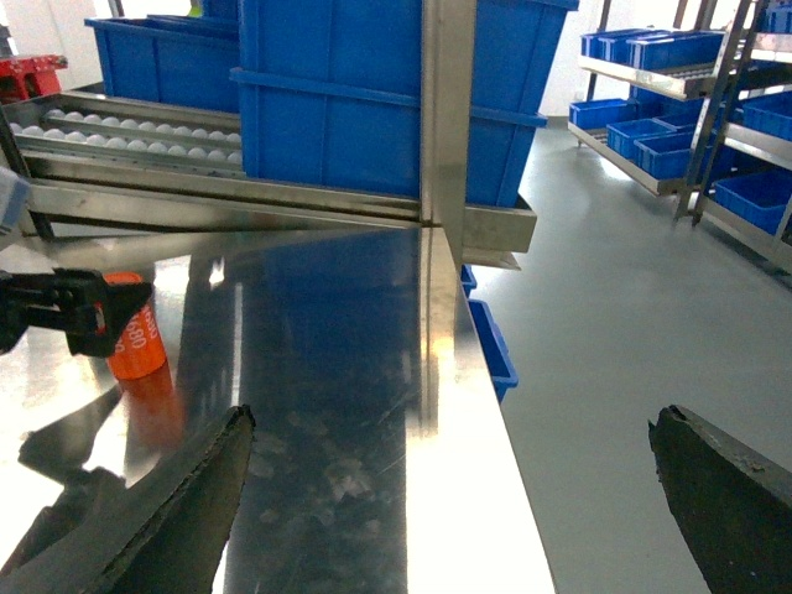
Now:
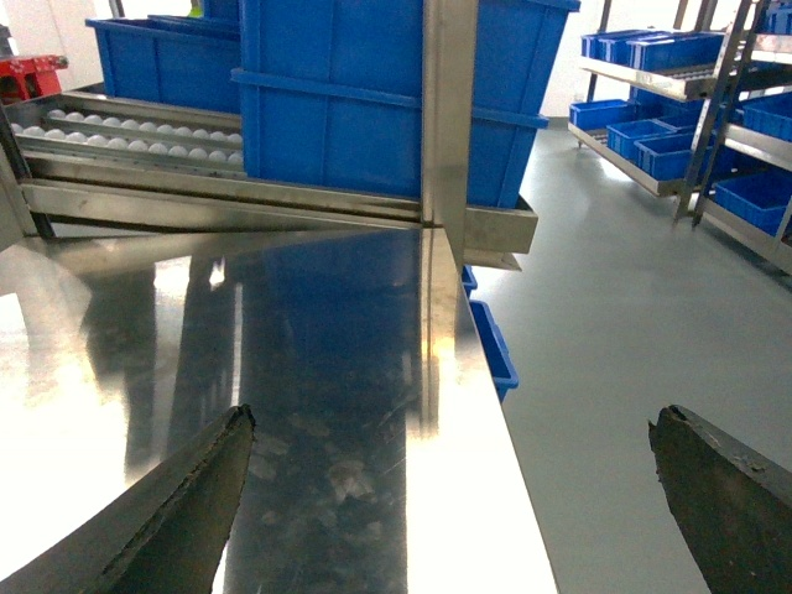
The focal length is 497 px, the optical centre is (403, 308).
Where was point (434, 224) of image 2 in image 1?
[433, 223]
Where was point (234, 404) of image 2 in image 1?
[234, 403]
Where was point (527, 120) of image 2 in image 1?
[526, 119]
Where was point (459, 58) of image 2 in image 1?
[458, 57]
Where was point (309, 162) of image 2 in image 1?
[309, 162]
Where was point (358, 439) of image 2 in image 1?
[356, 438]
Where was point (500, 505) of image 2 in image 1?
[498, 503]
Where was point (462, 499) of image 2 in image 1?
[460, 497]
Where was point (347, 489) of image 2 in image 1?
[345, 487]
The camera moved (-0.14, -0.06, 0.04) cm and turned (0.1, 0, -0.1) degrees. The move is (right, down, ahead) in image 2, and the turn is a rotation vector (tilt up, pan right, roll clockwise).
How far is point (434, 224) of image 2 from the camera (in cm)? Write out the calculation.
Match in image 1: (433, 223)
Lens distortion: small
With the camera's turn undone = (433, 223) rotated by (-0.1, 0, 0.1) degrees = (433, 224)
Shift in x = 433 - 434 = -1 px, too small to triangulate
Estimated depth ~ 75.9 cm
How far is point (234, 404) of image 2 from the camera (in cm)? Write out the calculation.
Match in image 1: (234, 403)
Lens distortion: small
With the camera's turn undone = (234, 403) rotated by (-0.1, 0, 0.1) degrees = (234, 404)
Shift in x = 234 - 234 = 0 px, too small to triangulate
Estimated depth ~ 41.6 cm
